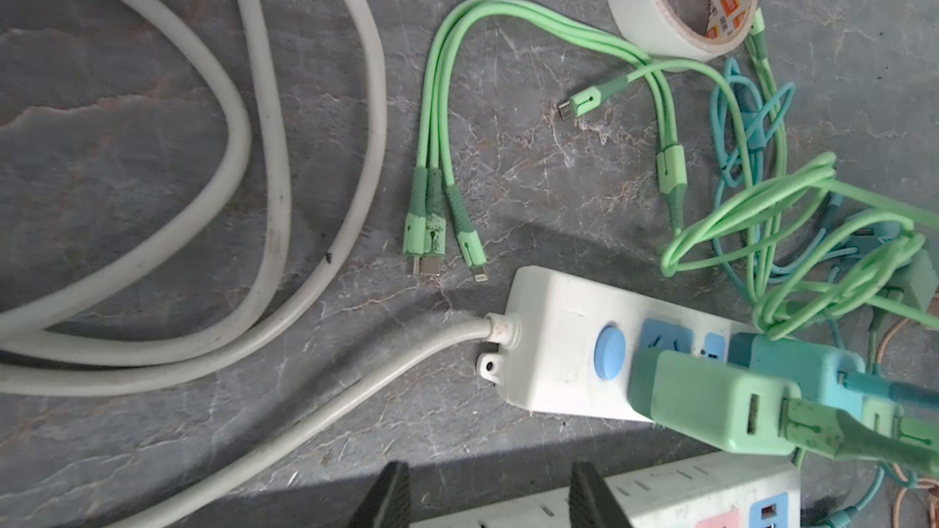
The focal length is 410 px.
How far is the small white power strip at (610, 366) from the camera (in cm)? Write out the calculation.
Actual size ≈ 5.0 cm
Edge pixels: (597, 416), (631, 292)
Size in pixels = √((631 - 597)² + (416 - 292)²) = 129 px
Depth = focal length × actual size / size in pixels = 410 × 5.0 / 129 = 15.9 cm
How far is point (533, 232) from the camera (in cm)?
18.8
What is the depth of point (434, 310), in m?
0.17
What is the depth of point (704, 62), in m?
0.22
